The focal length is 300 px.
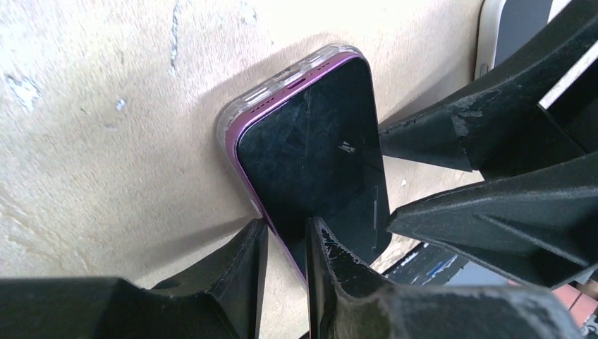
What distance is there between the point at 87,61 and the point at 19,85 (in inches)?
0.69

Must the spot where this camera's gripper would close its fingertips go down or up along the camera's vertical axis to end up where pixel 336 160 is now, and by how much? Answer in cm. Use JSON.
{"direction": "up", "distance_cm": 3.0}

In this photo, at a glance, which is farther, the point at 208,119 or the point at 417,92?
the point at 417,92

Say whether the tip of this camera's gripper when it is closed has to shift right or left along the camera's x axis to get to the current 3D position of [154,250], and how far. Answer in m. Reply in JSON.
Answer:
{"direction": "left", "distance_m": 0.056}

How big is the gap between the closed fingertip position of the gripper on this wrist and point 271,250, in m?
0.032

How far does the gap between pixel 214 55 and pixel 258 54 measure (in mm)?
17

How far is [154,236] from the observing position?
4.90 inches

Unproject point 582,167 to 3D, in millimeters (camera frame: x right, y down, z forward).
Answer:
(101, -2, 108)

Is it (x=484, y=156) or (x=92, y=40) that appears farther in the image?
(x=484, y=156)

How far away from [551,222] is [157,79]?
0.162 metres

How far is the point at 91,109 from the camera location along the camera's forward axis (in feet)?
0.304

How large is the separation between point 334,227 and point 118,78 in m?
0.115

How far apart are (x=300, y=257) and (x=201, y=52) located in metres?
0.102

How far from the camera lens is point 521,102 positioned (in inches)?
5.99

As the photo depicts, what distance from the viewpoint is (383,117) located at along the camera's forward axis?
17.7 cm

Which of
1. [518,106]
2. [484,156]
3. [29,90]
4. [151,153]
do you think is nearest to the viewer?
[29,90]

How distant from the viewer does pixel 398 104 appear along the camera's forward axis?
0.590ft

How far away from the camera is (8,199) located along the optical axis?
3.56 inches

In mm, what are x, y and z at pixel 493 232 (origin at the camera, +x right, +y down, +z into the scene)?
(84, 27, 133)

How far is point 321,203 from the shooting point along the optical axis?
0.143m

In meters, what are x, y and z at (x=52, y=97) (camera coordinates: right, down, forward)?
(-0.072, -0.021, 0.086)

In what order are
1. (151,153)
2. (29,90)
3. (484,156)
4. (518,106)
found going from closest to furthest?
(29,90) → (151,153) → (518,106) → (484,156)

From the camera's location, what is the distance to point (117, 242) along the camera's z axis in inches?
4.59

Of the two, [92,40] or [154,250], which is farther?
[154,250]

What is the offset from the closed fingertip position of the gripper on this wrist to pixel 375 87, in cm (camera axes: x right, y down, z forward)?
(4.6, -7.0, 1.4)

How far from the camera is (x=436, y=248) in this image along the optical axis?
1.055ft

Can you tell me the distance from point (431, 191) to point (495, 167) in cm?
8.2
